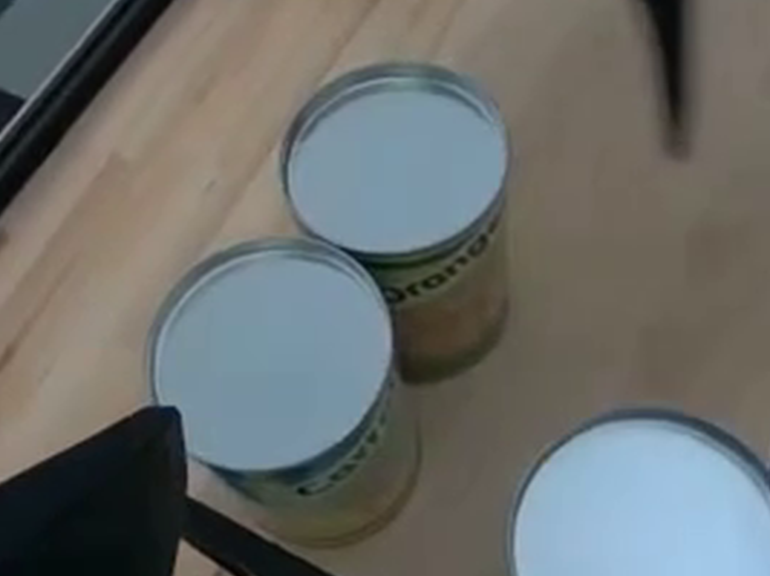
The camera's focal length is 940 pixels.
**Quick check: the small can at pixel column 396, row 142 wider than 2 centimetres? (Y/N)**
Y

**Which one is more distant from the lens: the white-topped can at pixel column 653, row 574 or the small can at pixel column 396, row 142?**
the small can

